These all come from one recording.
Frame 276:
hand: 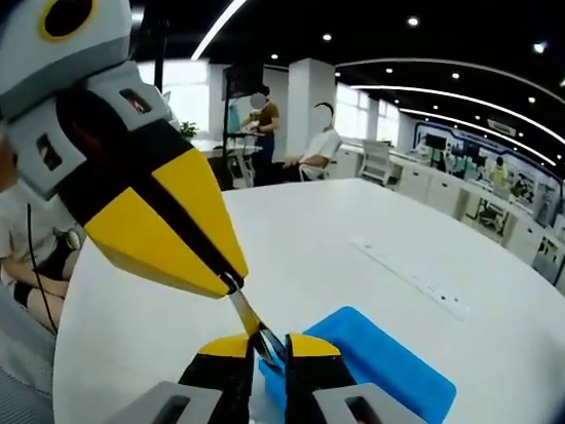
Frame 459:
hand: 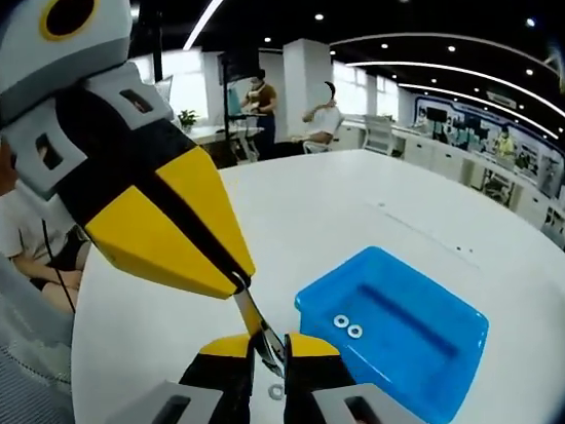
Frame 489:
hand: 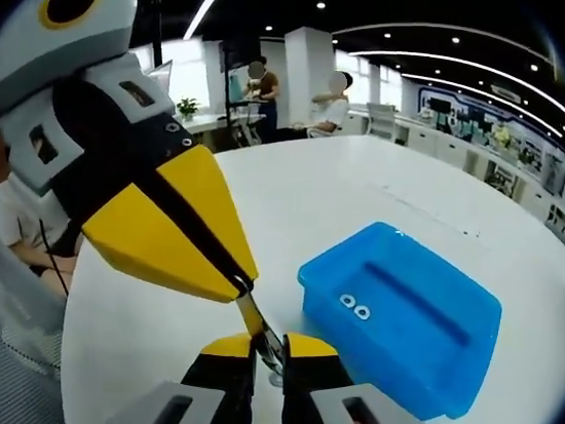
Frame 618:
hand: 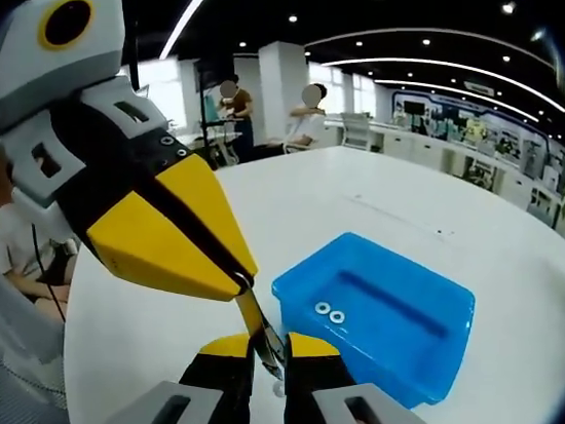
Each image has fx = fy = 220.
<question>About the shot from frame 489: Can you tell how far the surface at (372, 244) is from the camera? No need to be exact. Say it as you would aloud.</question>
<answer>nine inches</answer>
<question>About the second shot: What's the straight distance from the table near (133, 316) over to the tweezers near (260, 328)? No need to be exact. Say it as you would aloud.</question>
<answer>nine inches</answer>
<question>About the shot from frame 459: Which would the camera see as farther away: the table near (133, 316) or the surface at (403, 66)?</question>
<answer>the surface at (403, 66)</answer>
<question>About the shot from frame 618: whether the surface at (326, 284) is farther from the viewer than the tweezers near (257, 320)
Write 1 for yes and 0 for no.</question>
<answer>1</answer>
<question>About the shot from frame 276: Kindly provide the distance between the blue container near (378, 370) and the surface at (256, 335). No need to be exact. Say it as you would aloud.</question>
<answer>eight inches</answer>
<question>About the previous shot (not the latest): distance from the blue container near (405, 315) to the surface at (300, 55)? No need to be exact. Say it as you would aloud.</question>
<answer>one hundred fifty-eight inches</answer>
